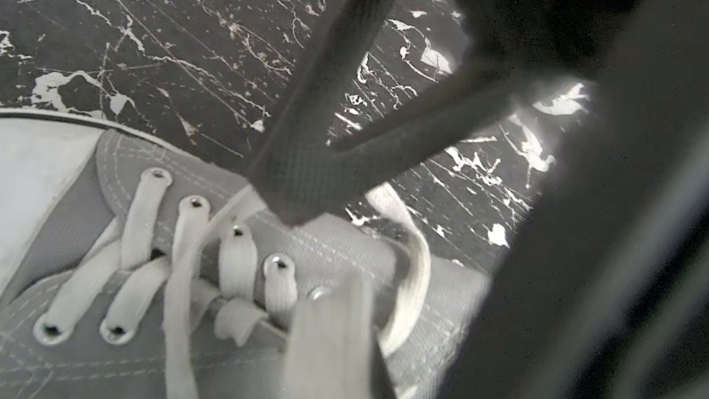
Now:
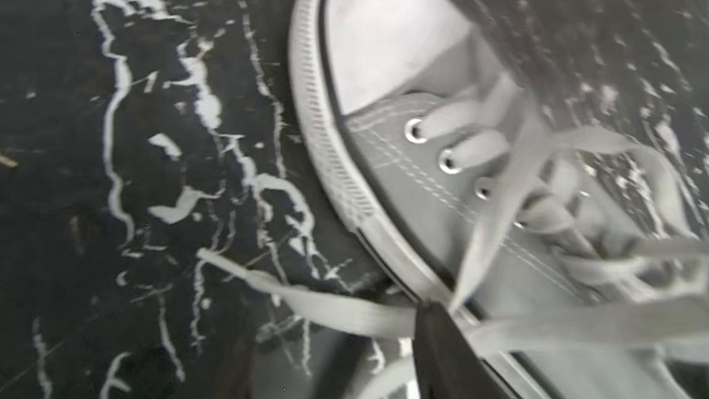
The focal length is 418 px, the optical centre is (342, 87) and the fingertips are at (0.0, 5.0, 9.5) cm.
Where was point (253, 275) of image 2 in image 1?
out of view
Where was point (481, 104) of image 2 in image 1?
[120, 243]
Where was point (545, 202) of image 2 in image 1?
[223, 309]
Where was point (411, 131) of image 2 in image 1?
[46, 333]
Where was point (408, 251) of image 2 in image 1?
out of view
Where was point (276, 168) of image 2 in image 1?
out of view
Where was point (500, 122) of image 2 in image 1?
[146, 249]
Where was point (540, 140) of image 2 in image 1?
[197, 235]
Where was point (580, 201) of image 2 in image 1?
[266, 279]
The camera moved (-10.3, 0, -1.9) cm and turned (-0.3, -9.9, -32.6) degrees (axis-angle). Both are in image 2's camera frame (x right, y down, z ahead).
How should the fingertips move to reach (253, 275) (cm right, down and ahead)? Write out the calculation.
In image 1: out of view, so can't triangulate
Depth by eye: about 14.1 cm
Right of the camera: about -3.0 cm
Down from the camera: about 6.0 cm
From the fingertips = (right, down, depth) - fingertips = (-3.0, 6.0, 14.1) - (0.0, 5.0, 9.5) = (-3.0, 1.0, 4.6) cm
If I closed now, would that point be between the fingertips? no
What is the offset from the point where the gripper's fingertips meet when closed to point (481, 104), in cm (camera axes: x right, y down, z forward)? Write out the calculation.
In image 1: (120, 243)
Lens distortion: small
With the camera's turn undone = (120, 243) rotated by (0.3, 9.9, 32.6) degrees = (160, 115)
Shift in x = 160 - 481 = -321 px
Pixels from centre = 160 - 342 = -182 px
Depth = (focal length * move right - pixels from centre * move ahead) / shift = (418 * (-10.3) - (-182) * (-1.9)) / (-321) = (-4305.4 - 345.8) / (-321) = -4651.2 / (-321) = 14.5 cm
Right of the camera = (x - centre x) * depth / focal length = (481 - 342) * 14.5 / 418 = 4.8 cm
Down from the camera = (y - centre y) * depth / focal length = (104 - 87) * 14.5 / 418 = 0.6 cm
From the fingertips = (right, down, depth) - fingertips = (4.8, 0.6, 14.5) - (0.0, 5.0, 9.5) = (4.8, -4.4, 5.0) cm
If I closed now, would that point be between the fingertips? no
